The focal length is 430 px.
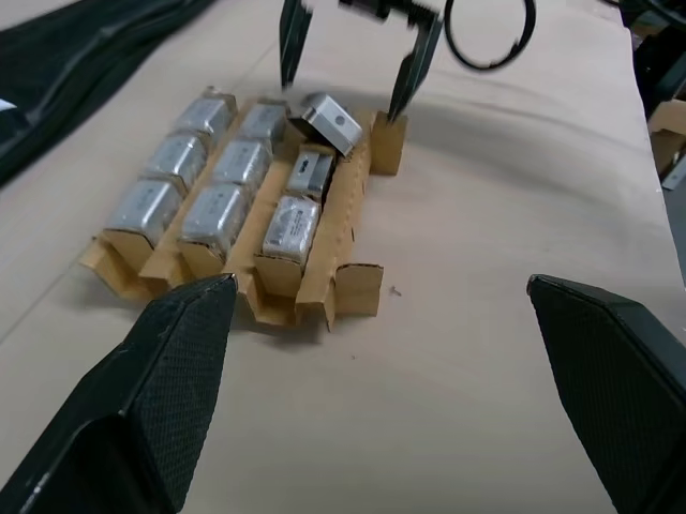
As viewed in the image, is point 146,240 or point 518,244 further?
point 518,244

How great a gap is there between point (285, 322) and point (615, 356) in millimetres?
191

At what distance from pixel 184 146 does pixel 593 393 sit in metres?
0.267

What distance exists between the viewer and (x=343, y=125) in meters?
0.271

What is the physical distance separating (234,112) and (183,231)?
0.423 feet

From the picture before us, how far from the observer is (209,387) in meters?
0.083

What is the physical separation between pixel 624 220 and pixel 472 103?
173 millimetres

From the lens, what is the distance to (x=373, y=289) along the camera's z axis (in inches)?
9.15

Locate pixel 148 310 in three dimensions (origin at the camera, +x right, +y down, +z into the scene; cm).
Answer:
(-3.5, 0.9, 7.5)

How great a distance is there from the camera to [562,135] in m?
0.374

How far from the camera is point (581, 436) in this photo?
0.080 m

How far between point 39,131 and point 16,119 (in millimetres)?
16

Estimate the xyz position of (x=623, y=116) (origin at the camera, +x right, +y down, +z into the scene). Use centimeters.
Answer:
(26.8, -13.6, 39.7)

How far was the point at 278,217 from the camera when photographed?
9.23 inches

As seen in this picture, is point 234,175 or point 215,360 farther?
point 234,175

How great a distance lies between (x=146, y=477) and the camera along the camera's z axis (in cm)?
6.1

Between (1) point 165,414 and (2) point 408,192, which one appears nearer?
(1) point 165,414

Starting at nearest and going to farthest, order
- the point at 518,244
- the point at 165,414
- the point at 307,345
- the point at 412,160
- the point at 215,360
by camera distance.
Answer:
the point at 165,414 → the point at 215,360 → the point at 307,345 → the point at 518,244 → the point at 412,160

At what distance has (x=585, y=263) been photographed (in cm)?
28.1

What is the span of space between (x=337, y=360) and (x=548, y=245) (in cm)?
17.0

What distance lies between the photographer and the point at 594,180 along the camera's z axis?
0.337 meters

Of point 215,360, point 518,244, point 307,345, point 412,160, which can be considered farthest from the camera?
point 412,160

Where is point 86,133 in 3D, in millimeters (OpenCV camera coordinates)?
(-220, -107, 356)
